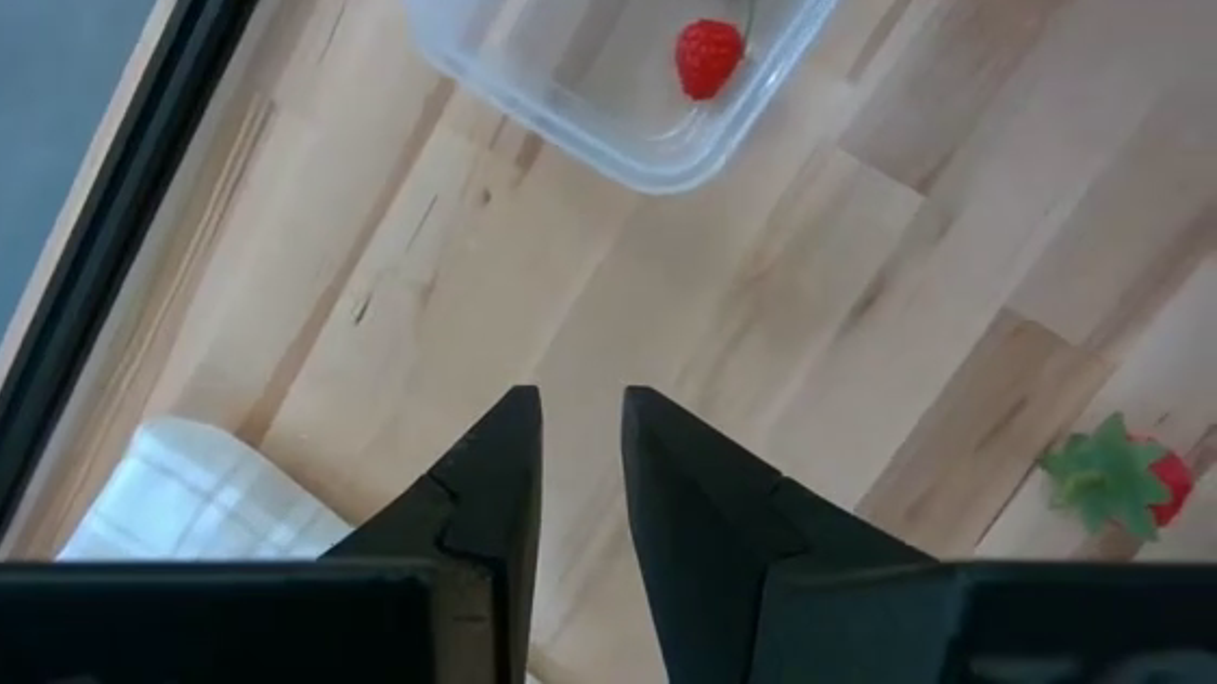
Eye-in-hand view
the red berry @ 709,55 est. width: 2.3 centimeters
the red berry @ 709,55 range from camera: 26.0 centimeters
